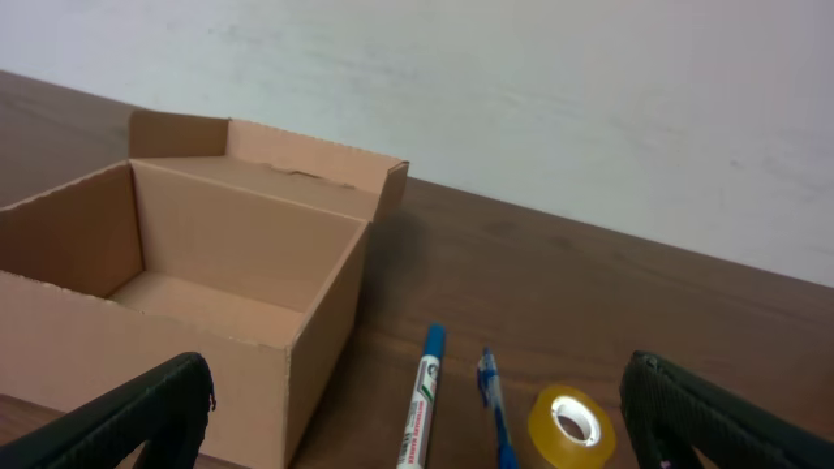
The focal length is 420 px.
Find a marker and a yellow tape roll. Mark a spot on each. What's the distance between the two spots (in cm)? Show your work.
Marker: at (418, 422), depth ≈ 26.7 cm
Yellow tape roll: at (554, 442), depth ≈ 27.5 cm
Gap across the image ≈ 9.0 cm
Depth gap = 27.5 - 26.7 = 0.8 cm
Distance = √(gap across the image² + depth gap²) = √(9.0² + 0.8²) = 9.0 cm
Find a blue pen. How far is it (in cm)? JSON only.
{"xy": [488, 371], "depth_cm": 32.2}
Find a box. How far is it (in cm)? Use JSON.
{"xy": [189, 252], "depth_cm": 33.8}
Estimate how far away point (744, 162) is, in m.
0.53
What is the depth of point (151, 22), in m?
0.61
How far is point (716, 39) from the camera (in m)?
0.48
